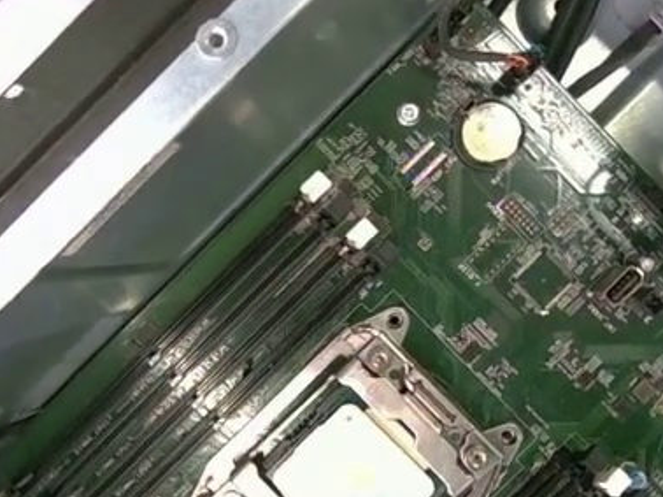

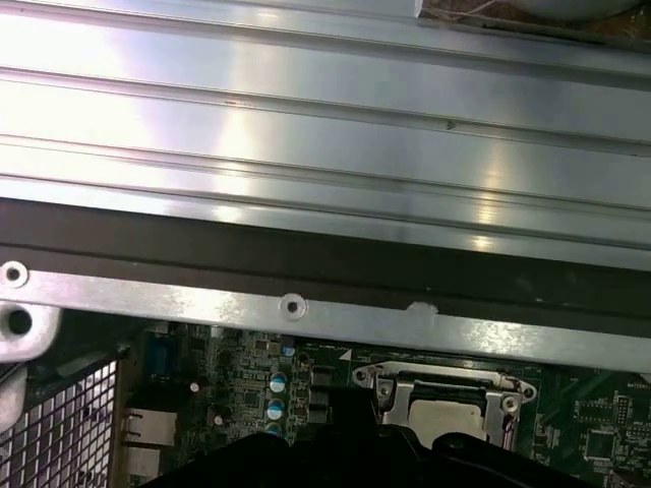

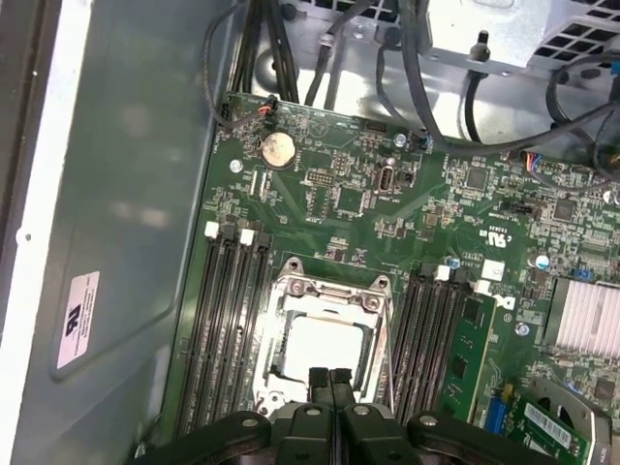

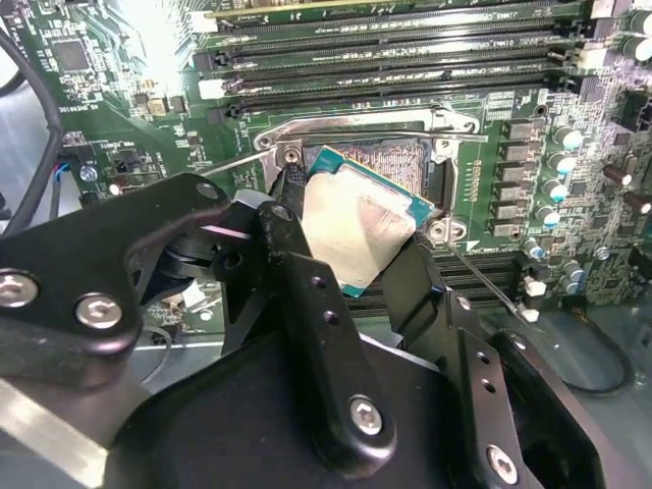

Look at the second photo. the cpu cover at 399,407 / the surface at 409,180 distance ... 13 cm
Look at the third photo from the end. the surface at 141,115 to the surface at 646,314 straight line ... 25 cm
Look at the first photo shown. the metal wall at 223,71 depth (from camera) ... 9 cm
